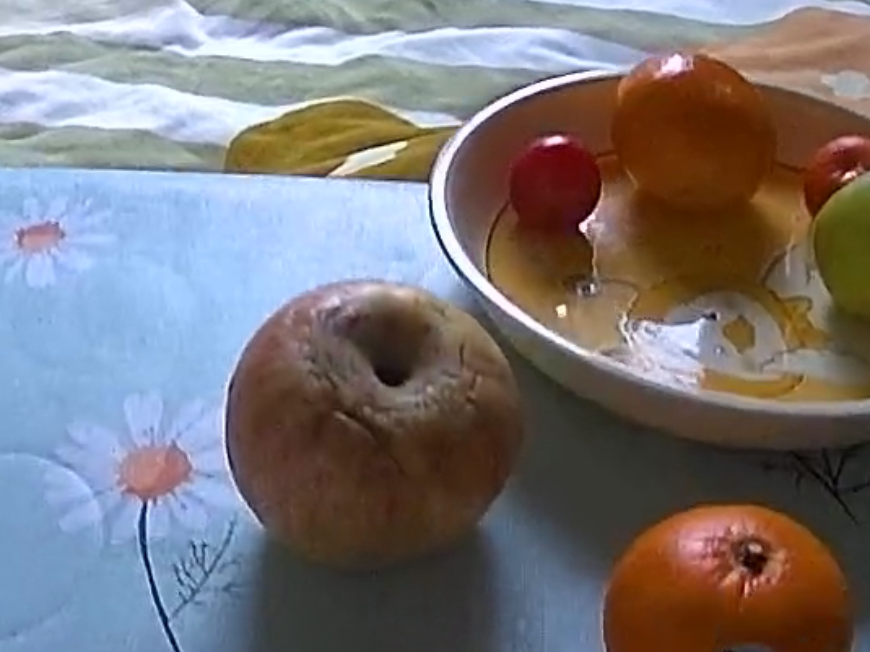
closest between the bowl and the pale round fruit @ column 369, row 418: the pale round fruit
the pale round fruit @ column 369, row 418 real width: 70 millimetres
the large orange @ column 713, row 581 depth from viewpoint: 253 millimetres
